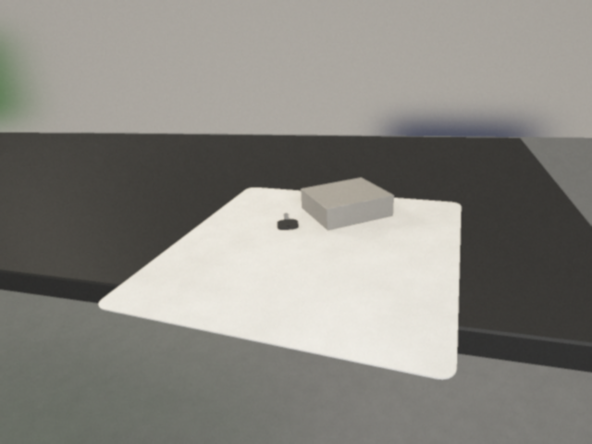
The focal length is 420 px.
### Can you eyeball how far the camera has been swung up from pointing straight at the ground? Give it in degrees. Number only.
66

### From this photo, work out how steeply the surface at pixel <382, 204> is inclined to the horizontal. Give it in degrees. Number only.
90

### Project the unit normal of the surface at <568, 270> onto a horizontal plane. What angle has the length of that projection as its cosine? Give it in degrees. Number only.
90

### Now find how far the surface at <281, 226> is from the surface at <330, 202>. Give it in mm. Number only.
69

